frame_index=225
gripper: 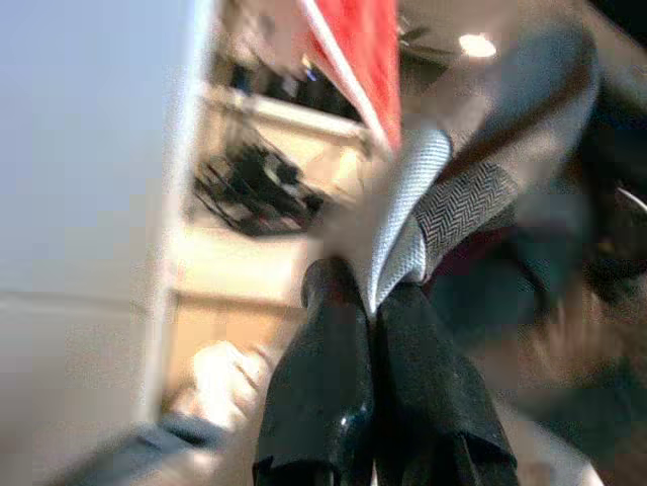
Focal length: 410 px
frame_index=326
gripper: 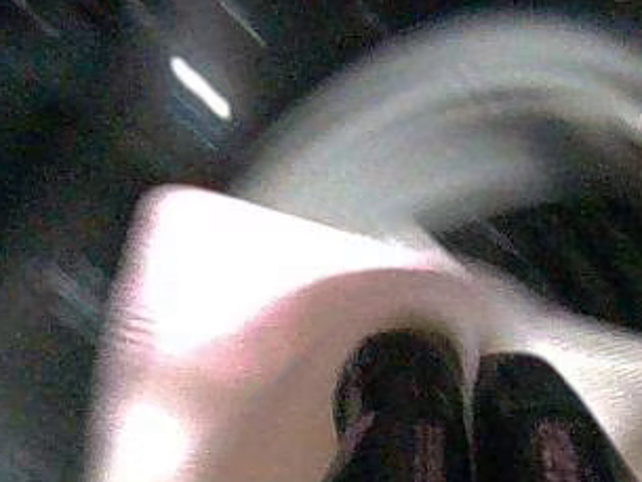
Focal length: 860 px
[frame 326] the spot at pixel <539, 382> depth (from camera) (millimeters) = 80
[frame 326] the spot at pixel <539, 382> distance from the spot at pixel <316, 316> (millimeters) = 34
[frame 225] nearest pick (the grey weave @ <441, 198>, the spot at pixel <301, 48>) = grey weave @ <441, 198>
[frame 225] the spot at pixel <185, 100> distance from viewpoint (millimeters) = 226
